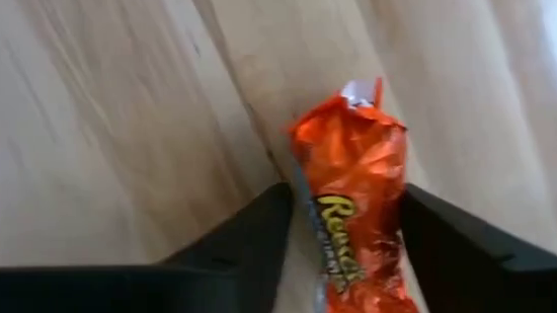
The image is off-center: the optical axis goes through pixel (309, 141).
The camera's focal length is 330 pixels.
Query: Please determine the vector pointing from the gripper's fingertips to the wrapper, with components in inches along the camera axes (x right, y down, z forward).
Result: (-0.3, 0.2, -1.0)
Query: Give the coordinates of the orange-wrapped candy relative to where the fingertips meet when the gripper is closed, in inches, camera axes x right, y down, z forward.
Result: (-0.1, -0.2, -1.1)
